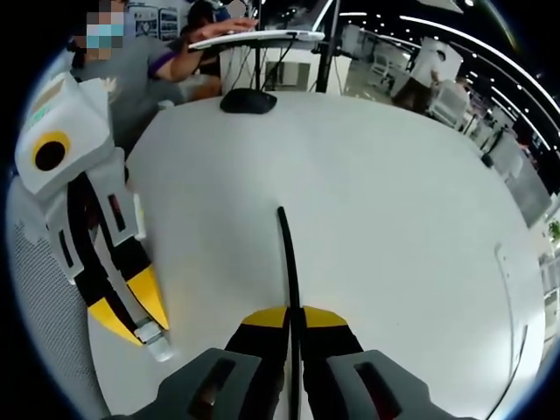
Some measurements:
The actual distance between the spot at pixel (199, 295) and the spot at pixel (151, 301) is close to 4cm.
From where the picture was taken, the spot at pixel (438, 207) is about 19cm away.
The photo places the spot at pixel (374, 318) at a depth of 12cm.
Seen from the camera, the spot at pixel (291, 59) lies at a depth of 116cm.
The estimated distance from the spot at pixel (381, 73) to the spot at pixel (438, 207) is 425cm.
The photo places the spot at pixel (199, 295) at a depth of 12cm.
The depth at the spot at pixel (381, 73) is 264cm.
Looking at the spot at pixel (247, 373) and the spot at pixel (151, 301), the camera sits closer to the spot at pixel (247, 373).
